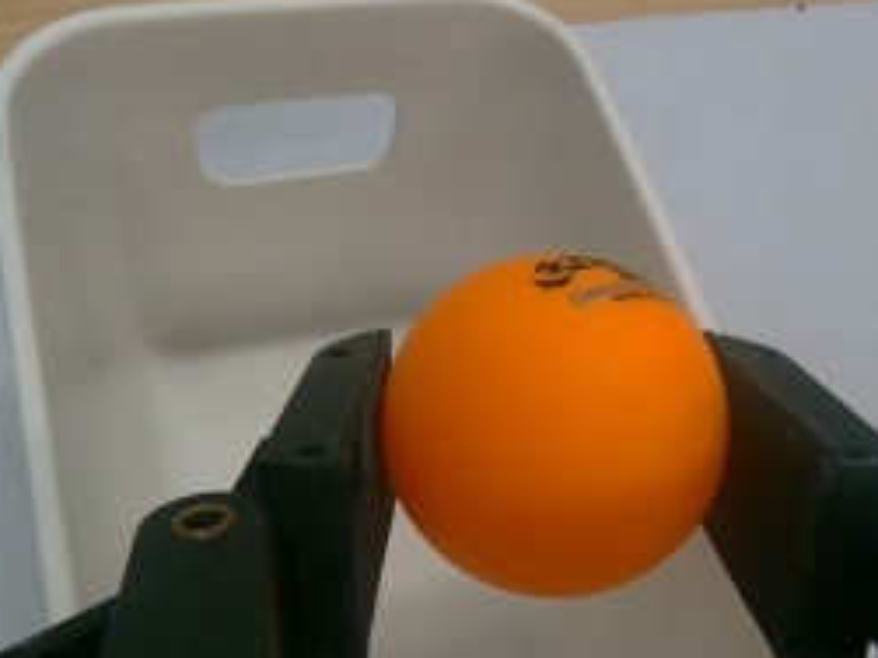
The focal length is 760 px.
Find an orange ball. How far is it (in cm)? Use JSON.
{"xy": [554, 404], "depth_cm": 6.7}
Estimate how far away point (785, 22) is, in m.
0.303
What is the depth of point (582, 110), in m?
0.139
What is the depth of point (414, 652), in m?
0.182
